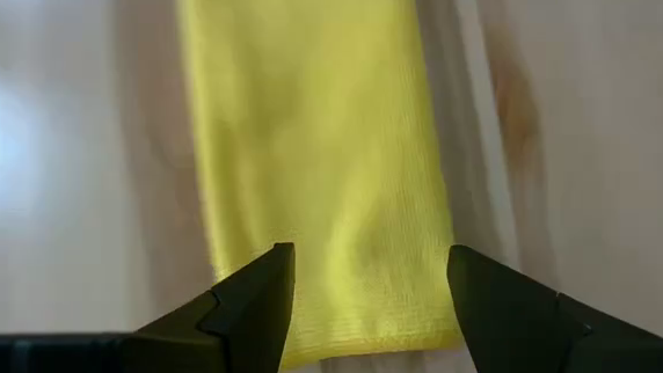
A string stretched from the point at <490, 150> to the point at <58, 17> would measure 21.7 cm.
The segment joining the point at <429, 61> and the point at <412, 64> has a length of 1.9 cm.
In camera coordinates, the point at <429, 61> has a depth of 16.1 cm.
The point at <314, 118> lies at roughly 15.1 cm from the camera.
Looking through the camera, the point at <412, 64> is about 14.6 cm away.
